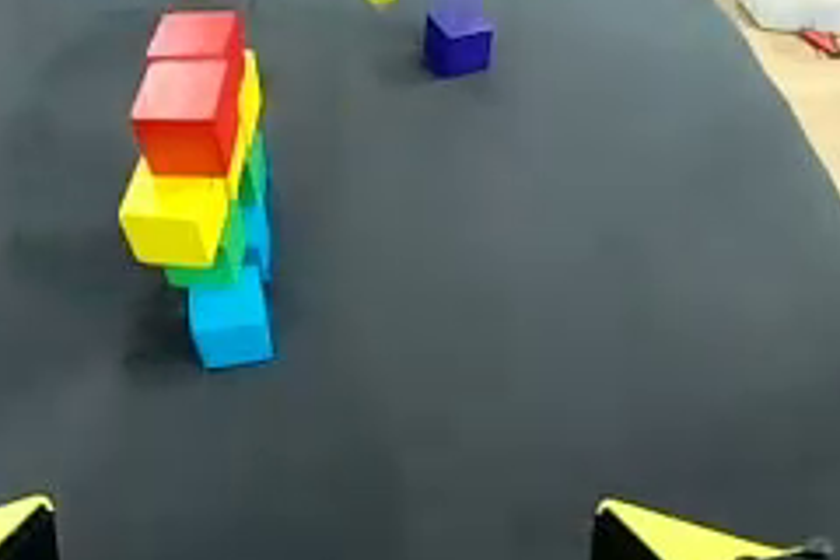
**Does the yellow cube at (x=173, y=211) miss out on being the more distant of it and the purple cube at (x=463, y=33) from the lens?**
Yes.

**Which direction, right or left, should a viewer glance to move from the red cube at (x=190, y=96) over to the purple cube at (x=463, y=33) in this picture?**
Right.

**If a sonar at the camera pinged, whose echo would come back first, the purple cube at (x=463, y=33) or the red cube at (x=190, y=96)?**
The red cube.

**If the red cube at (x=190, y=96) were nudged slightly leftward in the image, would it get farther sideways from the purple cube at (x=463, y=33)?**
Yes.

